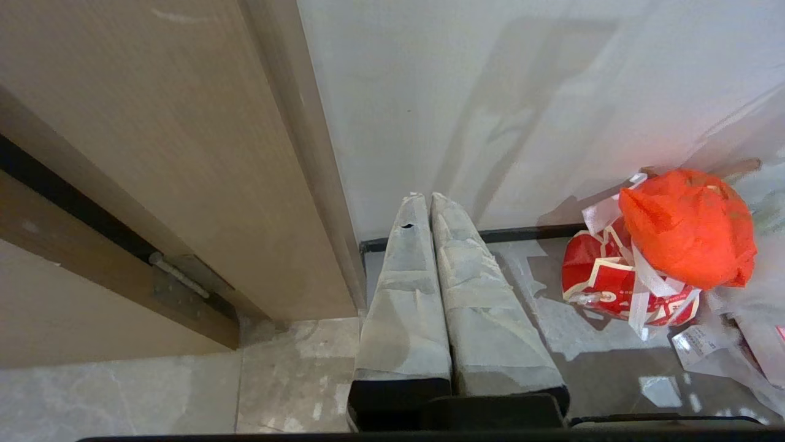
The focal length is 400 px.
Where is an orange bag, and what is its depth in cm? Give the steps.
Location: (688, 220)
Edge pixels: (669, 172), (713, 286)
Apparent span = √((713 - 669)² + (286 - 172)²) = 122 px
Real span ≈ 19.4 cm
Depth = focal length × real span / apparent span = 400 × 19.4 / 122 = 63.6 cm
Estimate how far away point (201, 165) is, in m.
0.354
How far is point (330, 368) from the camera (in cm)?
79.7
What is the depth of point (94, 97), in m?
0.279
